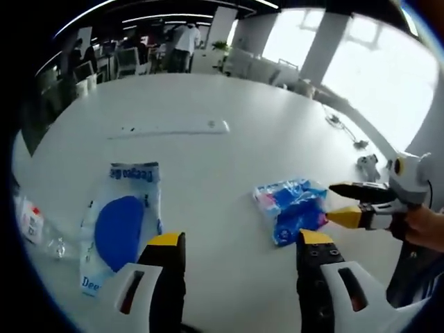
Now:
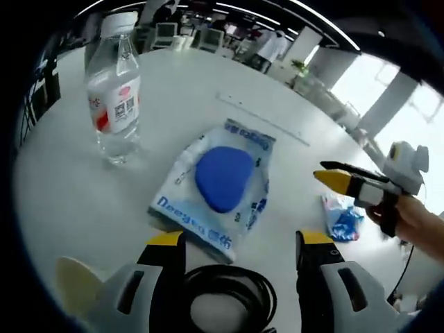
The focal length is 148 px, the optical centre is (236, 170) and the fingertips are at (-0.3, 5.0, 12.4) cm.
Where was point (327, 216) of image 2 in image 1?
[265, 216]
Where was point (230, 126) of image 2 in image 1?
[114, 171]
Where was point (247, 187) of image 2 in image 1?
[142, 236]
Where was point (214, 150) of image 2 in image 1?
[104, 210]
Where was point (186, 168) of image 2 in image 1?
[89, 242]
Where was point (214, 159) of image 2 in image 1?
[106, 220]
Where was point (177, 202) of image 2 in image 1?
[94, 277]
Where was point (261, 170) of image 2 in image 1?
[152, 208]
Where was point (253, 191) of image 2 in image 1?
[148, 238]
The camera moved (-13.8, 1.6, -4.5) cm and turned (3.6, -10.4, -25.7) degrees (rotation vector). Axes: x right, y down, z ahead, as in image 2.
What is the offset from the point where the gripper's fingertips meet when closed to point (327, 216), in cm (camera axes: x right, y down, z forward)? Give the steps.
Match in image 1: (265, 216)
Lens distortion: too large to triangulate
Depth ≈ 24.2 cm
Right of the camera ≈ 18.1 cm
Down from the camera ≈ 8.9 cm
Offset = (right, down, depth) − fingertips = (18.1, 8.9, 24.2) − (-0.3, 5.0, 12.4) = (18.4, 3.9, 11.8) cm
Between the fingers? no
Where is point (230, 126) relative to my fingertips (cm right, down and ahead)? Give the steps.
Match in image 1: (114, 171)
Lens distortion: too large to triangulate
Depth ≈ 26.1 cm
Right of the camera ≈ -1.1 cm
Down from the camera ≈ -8.1 cm
Offset = (right, down, depth) − fingertips = (-1.1, -8.1, 26.1) − (-0.3, 5.0, 12.4) = (-0.8, -13.1, 13.7) cm
Between the fingers? no
